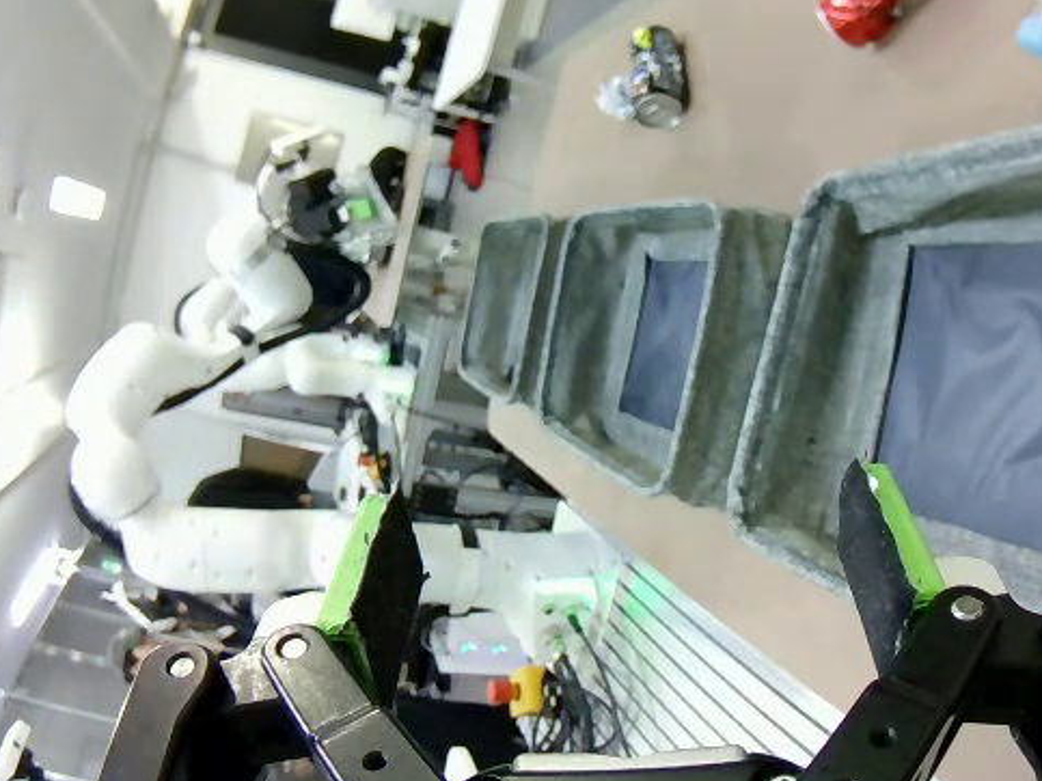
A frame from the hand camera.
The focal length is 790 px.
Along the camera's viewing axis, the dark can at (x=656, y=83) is 79.5cm out.
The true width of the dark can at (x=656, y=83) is 6.3cm.
